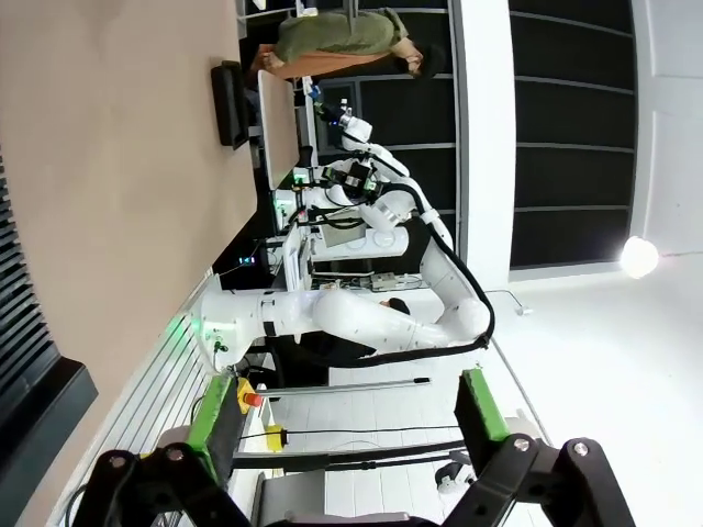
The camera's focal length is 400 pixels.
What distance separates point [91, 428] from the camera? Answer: The camera is 29.0 cm from point [91, 428].
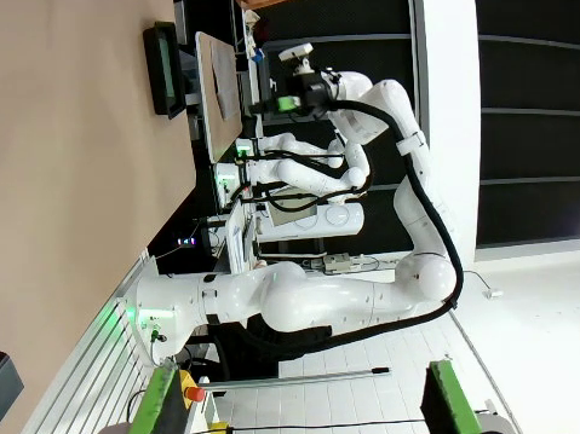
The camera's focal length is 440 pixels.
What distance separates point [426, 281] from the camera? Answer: The camera is 84.5 cm from point [426, 281].
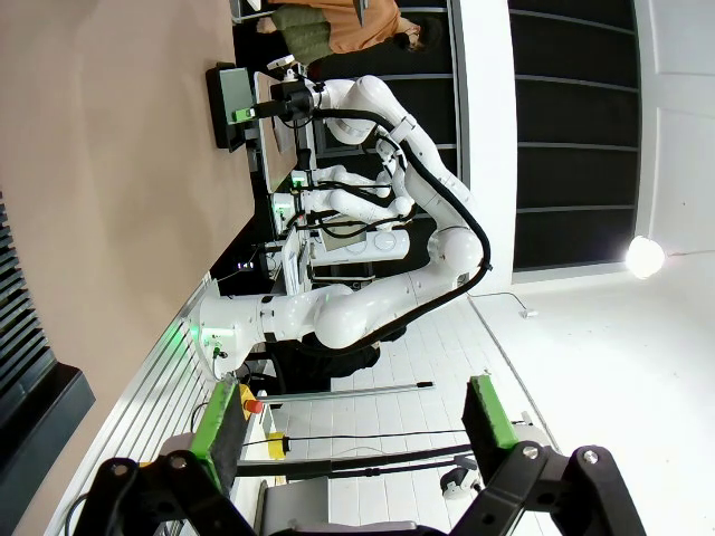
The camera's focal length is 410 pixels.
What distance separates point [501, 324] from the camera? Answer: The camera is 444.1 cm from point [501, 324].
